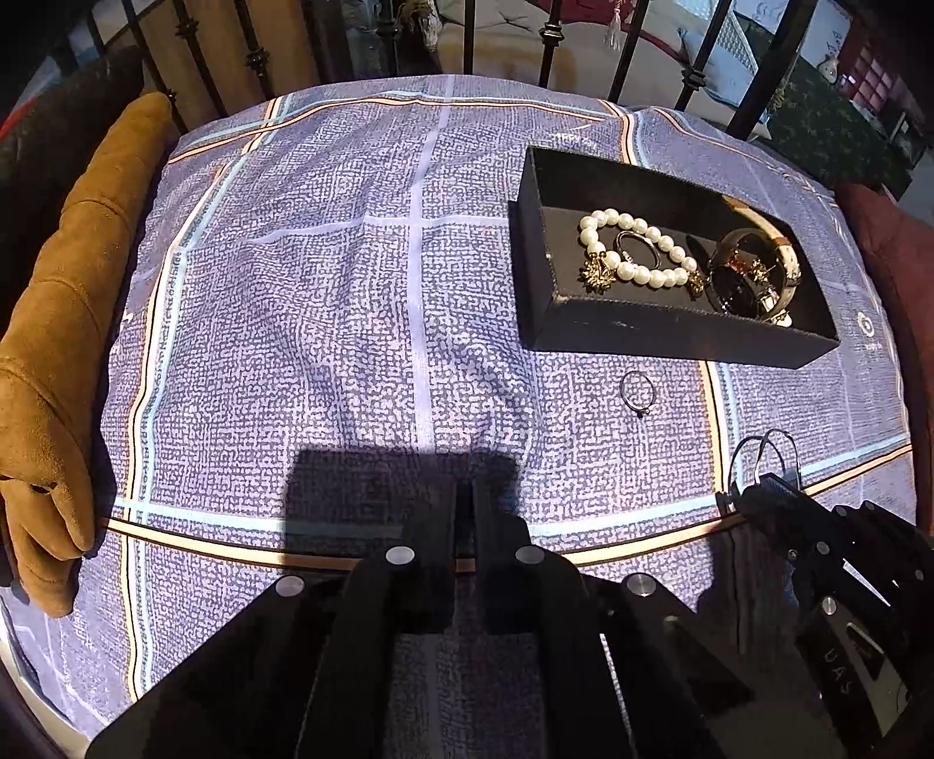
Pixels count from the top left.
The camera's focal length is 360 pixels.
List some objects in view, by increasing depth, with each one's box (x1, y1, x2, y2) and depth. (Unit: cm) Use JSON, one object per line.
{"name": "black open box", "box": [511, 147, 839, 368], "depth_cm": 12.3}
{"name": "white pearl bracelet", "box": [579, 208, 697, 291], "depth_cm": 16.3}
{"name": "bangle bracelet", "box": [708, 228, 792, 326], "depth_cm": 16.5}

